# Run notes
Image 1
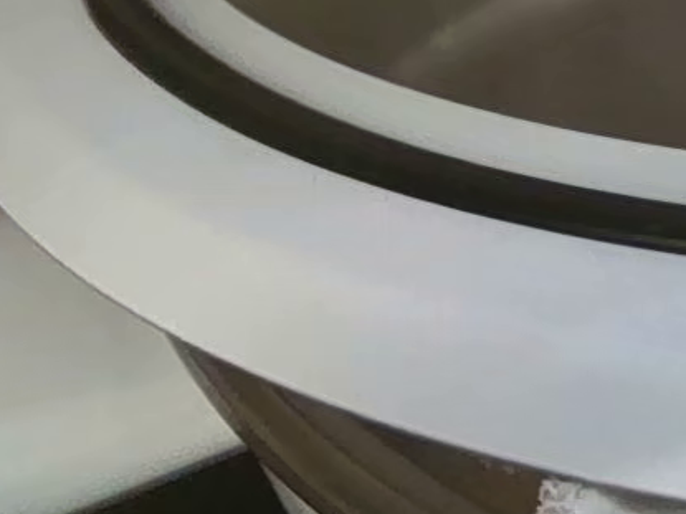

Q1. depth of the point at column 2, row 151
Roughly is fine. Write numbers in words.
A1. One hundred twenty-eight millimetres.

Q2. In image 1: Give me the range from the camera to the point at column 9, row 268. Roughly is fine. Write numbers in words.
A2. Two hundred thirty-one millimetres.

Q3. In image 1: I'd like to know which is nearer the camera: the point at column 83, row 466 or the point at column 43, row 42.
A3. The point at column 43, row 42.

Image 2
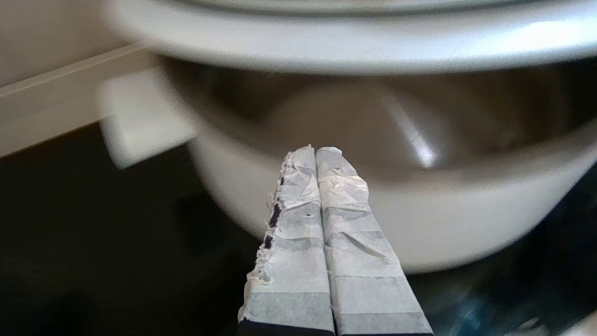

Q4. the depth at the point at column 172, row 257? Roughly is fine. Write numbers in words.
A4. Two hundred sixty-eight millimetres.

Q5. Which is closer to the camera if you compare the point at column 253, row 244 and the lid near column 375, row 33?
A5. The lid near column 375, row 33.

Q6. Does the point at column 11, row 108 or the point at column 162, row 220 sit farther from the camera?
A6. The point at column 11, row 108.

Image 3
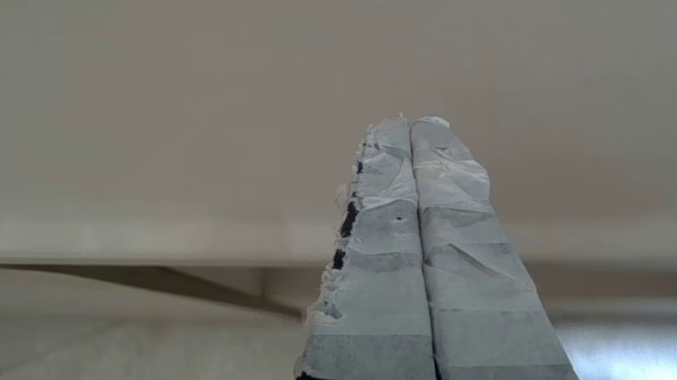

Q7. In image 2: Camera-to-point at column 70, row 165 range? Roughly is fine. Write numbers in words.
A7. Three hundred thirty-six millimetres.

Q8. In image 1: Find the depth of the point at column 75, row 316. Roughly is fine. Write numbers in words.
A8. Two hundred nineteen millimetres.

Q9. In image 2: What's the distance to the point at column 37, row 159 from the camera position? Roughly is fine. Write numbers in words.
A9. Three hundred forty-three millimetres.

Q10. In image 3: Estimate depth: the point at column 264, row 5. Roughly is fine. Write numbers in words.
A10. Two hundred eighteen millimetres.

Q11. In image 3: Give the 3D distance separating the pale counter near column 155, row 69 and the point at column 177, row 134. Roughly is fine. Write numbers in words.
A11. Twenty-seven millimetres.

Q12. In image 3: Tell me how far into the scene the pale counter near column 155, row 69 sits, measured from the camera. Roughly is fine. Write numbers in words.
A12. Two hundred eighteen millimetres.

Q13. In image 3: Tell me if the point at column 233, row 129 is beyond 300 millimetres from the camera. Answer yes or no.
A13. No.

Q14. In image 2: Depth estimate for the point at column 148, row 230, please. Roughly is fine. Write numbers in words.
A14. Two hundred eighty-four millimetres.

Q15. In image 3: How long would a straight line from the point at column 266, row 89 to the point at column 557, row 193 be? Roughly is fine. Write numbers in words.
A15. One hundred fourteen millimetres.

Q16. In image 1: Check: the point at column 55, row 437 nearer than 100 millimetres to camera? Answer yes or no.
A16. No.

